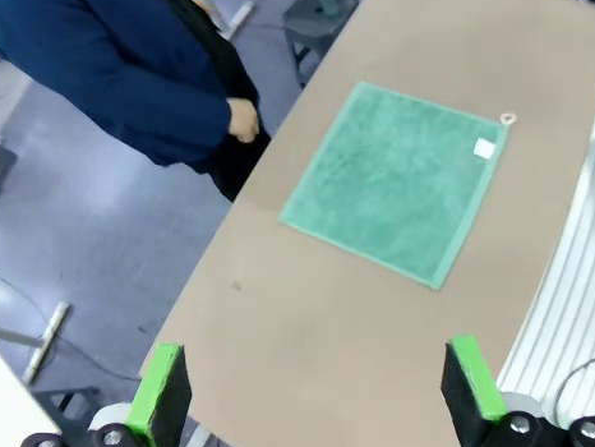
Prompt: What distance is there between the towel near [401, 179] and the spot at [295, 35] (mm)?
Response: I get 1145mm.

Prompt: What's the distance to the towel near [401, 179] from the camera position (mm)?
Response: Depth: 849mm.

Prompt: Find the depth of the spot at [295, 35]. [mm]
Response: Its depth is about 1753mm.

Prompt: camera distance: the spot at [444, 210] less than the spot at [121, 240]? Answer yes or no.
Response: Yes

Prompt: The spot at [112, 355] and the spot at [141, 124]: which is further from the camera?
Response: The spot at [112, 355].

